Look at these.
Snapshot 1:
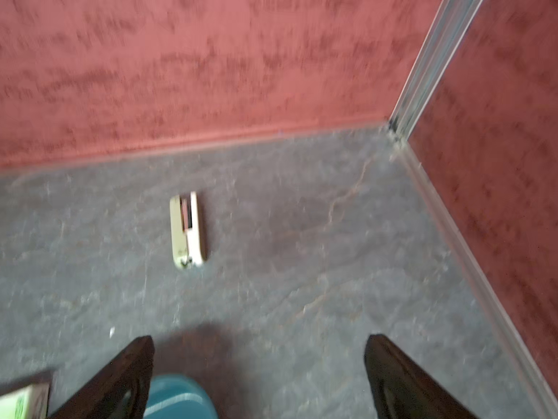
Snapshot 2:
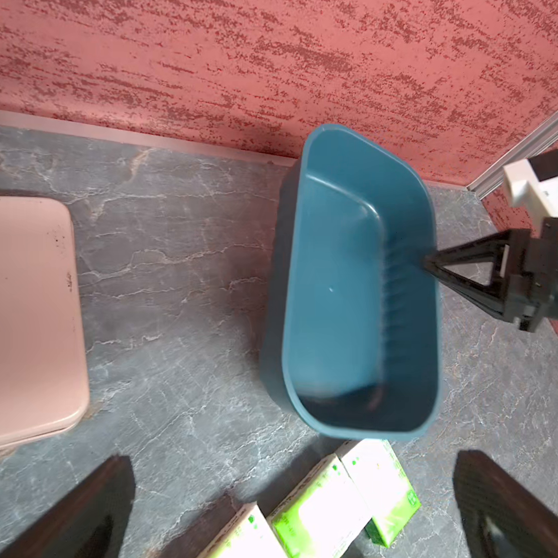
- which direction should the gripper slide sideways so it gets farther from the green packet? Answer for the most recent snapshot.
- left
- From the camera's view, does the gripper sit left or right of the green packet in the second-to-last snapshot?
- right
